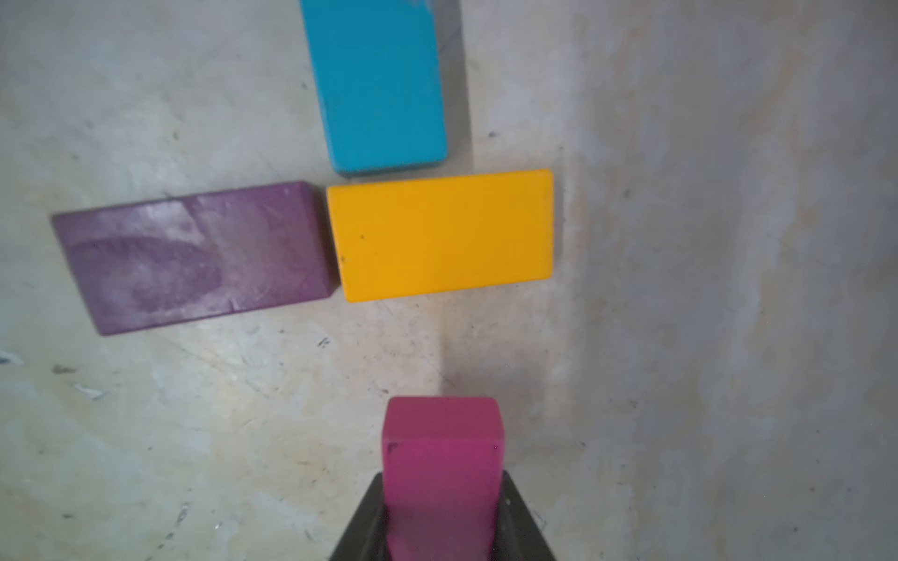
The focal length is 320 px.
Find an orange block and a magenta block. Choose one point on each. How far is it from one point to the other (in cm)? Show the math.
Orange block: pixel (440, 234), depth: about 8.7 cm
Magenta block: pixel (442, 462), depth: about 7.3 cm
Difference across the image: about 5.2 cm
Depth difference = 8.7 - 7.3 = 1.4 cm
Total distance = sqrt(difference across the image^2 + depth difference^2) = sqrt(5.2^2 + 1.4^2) = 5.4 cm
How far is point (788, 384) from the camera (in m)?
0.137
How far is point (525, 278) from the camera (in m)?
0.093
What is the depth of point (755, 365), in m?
0.132
